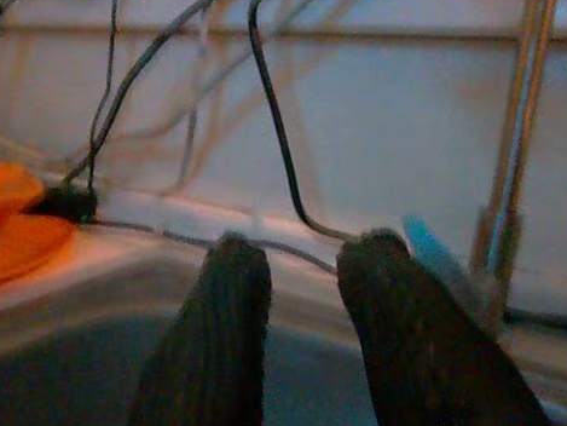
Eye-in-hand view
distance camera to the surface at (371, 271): 87 mm.
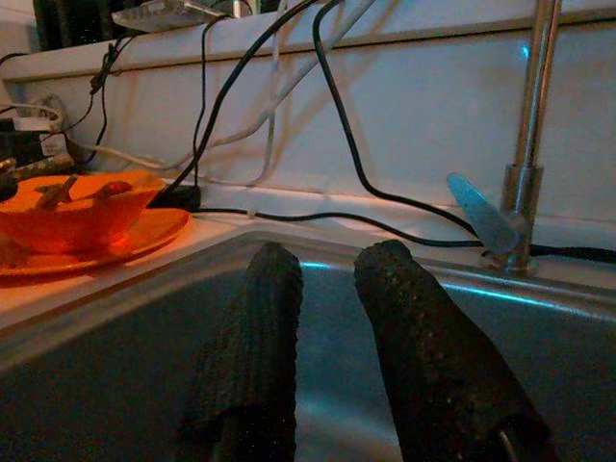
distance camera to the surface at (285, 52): 413 mm.
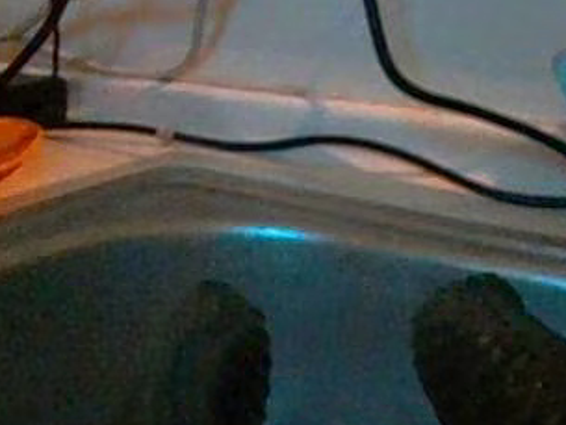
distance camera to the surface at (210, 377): 77 mm.
